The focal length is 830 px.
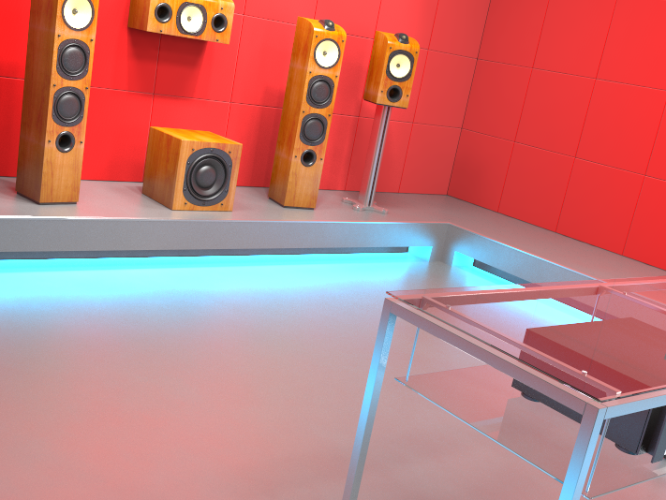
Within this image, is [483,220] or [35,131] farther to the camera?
[483,220]

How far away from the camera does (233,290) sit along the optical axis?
388 cm

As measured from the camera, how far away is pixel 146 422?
2.47 m

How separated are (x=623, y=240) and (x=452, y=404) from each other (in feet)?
12.1

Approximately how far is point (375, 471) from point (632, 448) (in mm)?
923

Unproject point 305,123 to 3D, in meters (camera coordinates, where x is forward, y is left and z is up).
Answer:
(4.62, 0.15, 0.70)

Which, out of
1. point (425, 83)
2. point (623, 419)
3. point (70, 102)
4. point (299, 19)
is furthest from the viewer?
point (425, 83)

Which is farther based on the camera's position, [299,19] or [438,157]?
[438,157]

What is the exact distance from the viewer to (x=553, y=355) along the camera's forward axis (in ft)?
5.26

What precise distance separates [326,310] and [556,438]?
2.17 meters

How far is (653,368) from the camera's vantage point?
5.38 feet

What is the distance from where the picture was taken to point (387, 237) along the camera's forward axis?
488 centimetres

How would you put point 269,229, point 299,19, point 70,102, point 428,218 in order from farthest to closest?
point 428,218
point 299,19
point 269,229
point 70,102

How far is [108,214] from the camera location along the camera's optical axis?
382 centimetres

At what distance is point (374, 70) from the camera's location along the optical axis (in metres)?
4.96

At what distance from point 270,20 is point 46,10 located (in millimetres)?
1580

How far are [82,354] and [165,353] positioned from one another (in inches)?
11.8

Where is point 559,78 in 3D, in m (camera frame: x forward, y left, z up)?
(5.50, -1.47, 1.11)

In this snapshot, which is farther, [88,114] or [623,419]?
[88,114]

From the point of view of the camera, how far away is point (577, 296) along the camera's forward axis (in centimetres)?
209

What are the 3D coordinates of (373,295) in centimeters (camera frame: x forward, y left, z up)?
(424, -20, -23)

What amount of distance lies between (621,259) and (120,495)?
3765 mm

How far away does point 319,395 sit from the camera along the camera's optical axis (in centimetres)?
291
